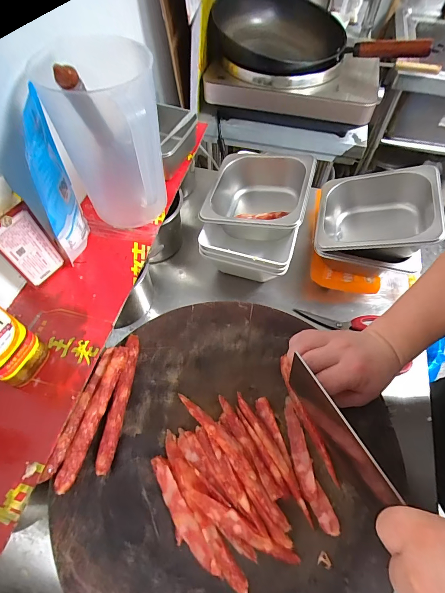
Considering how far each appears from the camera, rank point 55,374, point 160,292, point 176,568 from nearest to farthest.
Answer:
point 176,568
point 55,374
point 160,292

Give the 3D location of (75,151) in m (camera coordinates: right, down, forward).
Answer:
(-0.184, -0.182, 0.398)

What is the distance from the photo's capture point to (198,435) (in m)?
0.347

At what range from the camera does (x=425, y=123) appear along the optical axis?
1.126 meters

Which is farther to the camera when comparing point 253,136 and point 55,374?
point 253,136

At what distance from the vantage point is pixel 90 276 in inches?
17.80

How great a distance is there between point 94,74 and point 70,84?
7.76 inches

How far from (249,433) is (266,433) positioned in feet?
0.062

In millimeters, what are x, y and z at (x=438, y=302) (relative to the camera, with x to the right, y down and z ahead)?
(237, 7, 347)

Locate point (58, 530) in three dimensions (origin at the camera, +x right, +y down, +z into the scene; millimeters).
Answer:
(-165, 236, 318)

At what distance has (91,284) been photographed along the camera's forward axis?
0.446 metres

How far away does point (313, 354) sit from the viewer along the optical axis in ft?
1.159

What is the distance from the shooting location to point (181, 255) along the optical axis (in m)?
0.629

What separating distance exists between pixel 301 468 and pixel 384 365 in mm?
144

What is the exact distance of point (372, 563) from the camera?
308 millimetres

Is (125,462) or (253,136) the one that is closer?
(125,462)

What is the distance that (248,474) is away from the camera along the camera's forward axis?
32.5 cm

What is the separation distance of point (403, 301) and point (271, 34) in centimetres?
90.4

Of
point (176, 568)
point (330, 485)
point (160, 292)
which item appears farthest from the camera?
point (160, 292)

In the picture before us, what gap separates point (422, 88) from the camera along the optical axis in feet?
3.453

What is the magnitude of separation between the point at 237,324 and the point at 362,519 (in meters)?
0.253

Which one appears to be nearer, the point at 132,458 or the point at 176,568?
the point at 176,568

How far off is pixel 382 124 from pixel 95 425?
1358 mm
